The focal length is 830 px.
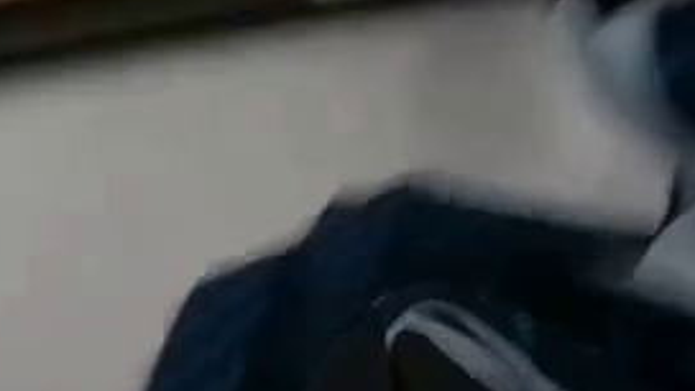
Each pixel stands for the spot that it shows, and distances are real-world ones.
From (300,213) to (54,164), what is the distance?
0.153 metres

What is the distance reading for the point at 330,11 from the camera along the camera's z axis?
0.509 metres

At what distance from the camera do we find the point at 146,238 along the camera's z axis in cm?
41.0

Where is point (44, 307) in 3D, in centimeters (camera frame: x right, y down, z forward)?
(-14.5, 5.4, 39.1)

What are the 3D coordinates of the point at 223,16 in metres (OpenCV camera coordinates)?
(-0.077, -0.111, 0.518)

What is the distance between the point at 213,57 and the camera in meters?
0.499

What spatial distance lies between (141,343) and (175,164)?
0.112 m

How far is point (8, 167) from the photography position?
1.522 ft

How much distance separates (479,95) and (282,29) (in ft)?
0.447

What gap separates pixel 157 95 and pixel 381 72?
5.20 inches

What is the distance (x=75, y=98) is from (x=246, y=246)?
0.569ft

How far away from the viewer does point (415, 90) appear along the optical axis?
0.449m

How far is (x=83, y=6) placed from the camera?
1.810 ft

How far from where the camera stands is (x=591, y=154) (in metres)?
0.397

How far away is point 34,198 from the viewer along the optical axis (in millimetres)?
443

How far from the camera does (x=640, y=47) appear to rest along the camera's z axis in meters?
0.198

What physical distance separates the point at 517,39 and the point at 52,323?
285 millimetres

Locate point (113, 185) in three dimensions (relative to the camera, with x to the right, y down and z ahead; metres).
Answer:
(-0.125, -0.005, 0.440)
